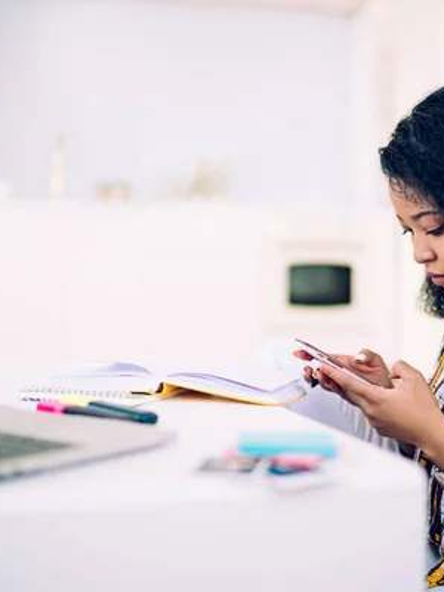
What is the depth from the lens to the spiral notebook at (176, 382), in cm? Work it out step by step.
Opposite edges: (20, 391), (306, 389)
True size across the view ≈ 34.3 cm
Size in the image = sqrt((306 - 20)^2 + (391 - 389)^2) = 286 px
Focal length ≈ 750 px
Depth = focal length * true size / size in the image = 750 * 34.3 / 286 = 89.9 cm
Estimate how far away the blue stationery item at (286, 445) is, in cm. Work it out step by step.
Opposite edges: (236, 444), (337, 445)
True size across the view ≈ 7.3 cm
Size in the image = sqrt((337 - 236)^2 + (445 - 444)^2) = 101 px
Depth = focal length * true size / size in the image = 750 * 7.3 / 101 = 54.2 cm
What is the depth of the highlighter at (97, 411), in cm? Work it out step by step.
Opposite edges: (36, 403), (158, 418)
True size across the view ≈ 11.8 cm
Size in the image = sqrt((158 - 36)^2 + (418 - 403)^2) = 123 px
Depth = focal length * true size / size in the image = 750 * 11.8 / 123 = 72.0 cm
